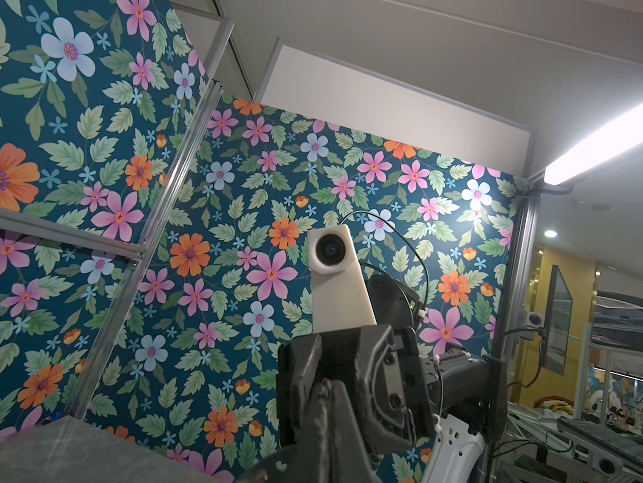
> how far apart the spot at (561, 34) and the spot at (82, 100)
(in inches)
85.9
> Could you tell me how far apart the spot at (152, 86) and the spot at (52, 264) really are? (in inches)
17.2
> Quick one: depth of the spot at (219, 155)? (in inches)
33.7
> Please report the distance between the lens and the spot at (52, 264). (in inches)
22.9
> What's the distance to the spot at (561, 34) from the camera position? (in inches)
57.5
> Let me know the depth of the spot at (82, 100). (in inches)
21.4
> How far does the spot at (348, 317) lie from the point of view of this shot? (in inches)
8.0
> Estimate the camera's range to the spot at (152, 86). (in inches)
26.9
